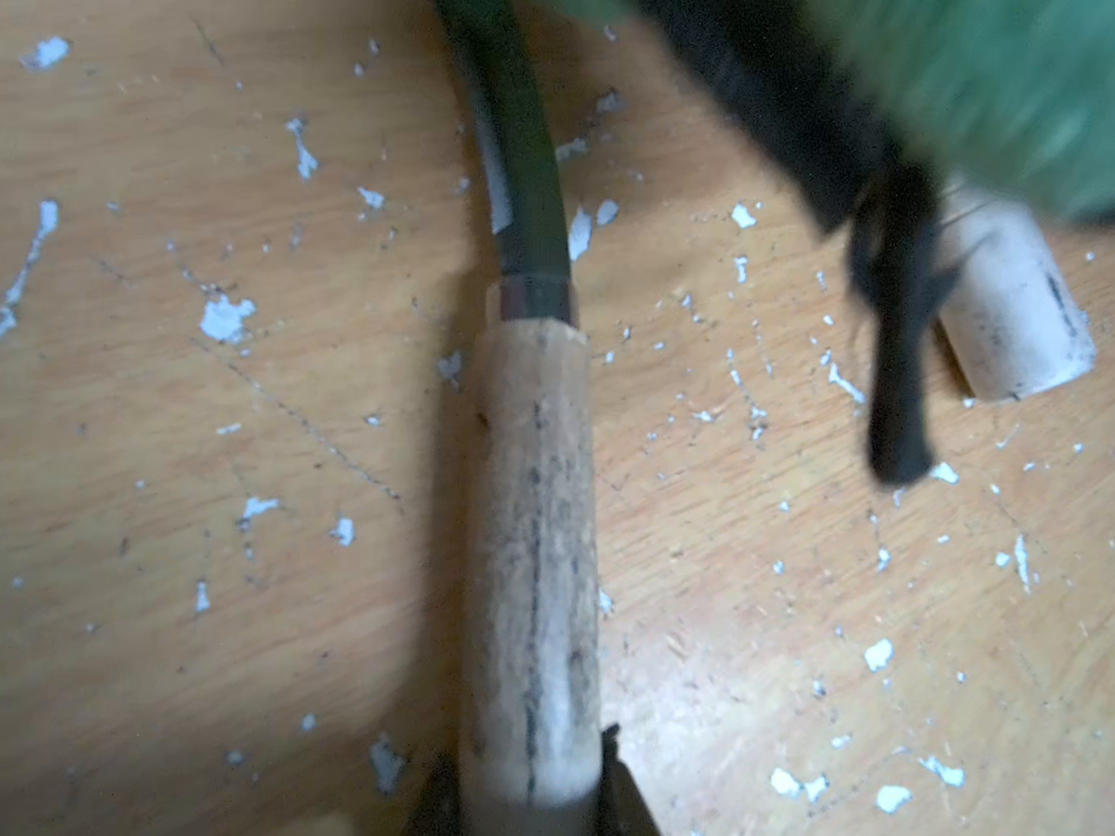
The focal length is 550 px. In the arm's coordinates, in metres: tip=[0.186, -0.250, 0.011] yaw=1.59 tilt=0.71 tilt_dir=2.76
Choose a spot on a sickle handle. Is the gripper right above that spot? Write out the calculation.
Sickle handle: pixel (536, 573)
Spot straight below the gripper: (519, 788)
Offset right in the image ≈ -0.002 m
Offset up in the image ≈ 0.033 m
Image right, in the arm's axes = (cos(yaw), sin(yaw)) = (cos(1.59), sin(1.59)) = (-0.019, 1.000)
Image up, in the arm's axes = (-sin(yaw), cos(yaw)) = (-1.000, -0.019)
Move = offset right × image right + offset up × image up = -0.002 × (-0.019, 1.000) + 0.033 × (-1.000, -0.019) = (-0.033, -0.003) m
New position = tip + move = (0.186, -0.250) + (-0.033, -0.003) = (0.153, -0.253) m
Distance to move = √((-0.033)² + (-0.003)²) = 0.033 m
Lined up (within 0.02 m)? 0.033 ≥ 0.02, so no
